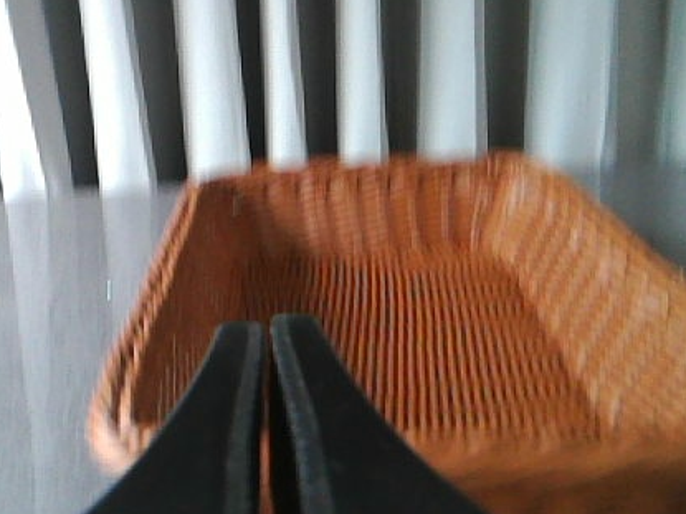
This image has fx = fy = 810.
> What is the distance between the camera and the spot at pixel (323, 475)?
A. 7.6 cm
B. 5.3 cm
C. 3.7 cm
A. 7.6 cm
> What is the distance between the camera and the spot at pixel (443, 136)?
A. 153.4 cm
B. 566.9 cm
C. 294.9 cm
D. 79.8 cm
D. 79.8 cm
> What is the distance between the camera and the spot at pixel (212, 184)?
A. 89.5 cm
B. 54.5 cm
B. 54.5 cm
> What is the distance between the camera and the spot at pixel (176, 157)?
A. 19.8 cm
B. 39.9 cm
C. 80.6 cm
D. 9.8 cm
C. 80.6 cm
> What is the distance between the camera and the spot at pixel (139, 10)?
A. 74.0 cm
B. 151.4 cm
A. 74.0 cm
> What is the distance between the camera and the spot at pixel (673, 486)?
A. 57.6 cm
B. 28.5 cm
B. 28.5 cm
